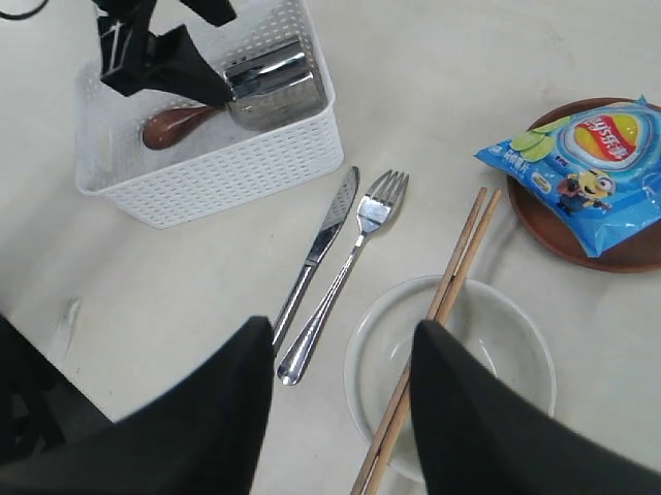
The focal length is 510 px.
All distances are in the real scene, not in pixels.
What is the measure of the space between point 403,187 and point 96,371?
0.991ft

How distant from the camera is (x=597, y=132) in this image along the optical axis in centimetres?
35.5

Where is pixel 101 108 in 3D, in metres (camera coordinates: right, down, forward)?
(-0.217, -0.113, 0.489)

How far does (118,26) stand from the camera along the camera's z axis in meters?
0.368

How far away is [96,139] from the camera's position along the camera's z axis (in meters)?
0.460

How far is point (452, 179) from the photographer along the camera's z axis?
17.05 inches

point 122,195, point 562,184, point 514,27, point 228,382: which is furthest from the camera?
point 514,27

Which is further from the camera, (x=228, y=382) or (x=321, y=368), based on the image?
(x=321, y=368)

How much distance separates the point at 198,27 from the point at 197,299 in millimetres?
260

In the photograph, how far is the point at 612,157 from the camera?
34.8cm

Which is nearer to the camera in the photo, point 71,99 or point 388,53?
point 388,53

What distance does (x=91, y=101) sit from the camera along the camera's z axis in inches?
18.70

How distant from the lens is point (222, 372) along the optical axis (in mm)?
88

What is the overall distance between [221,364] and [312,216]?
35.8cm

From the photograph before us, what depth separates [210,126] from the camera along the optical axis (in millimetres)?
519

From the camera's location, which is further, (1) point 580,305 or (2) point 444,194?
(2) point 444,194

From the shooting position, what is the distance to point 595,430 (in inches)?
13.21

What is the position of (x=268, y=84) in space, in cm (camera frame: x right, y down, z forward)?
(-5.8, -13.5, 48.0)

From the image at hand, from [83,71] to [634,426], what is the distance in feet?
1.715

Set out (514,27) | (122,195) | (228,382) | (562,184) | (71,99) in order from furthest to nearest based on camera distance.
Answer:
1. (71,99)
2. (514,27)
3. (122,195)
4. (562,184)
5. (228,382)

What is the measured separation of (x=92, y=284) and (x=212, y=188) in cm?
14.8

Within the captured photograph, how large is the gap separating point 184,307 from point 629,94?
417 millimetres

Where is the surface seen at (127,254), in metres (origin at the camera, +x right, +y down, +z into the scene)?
(-0.187, 0.025, 0.474)
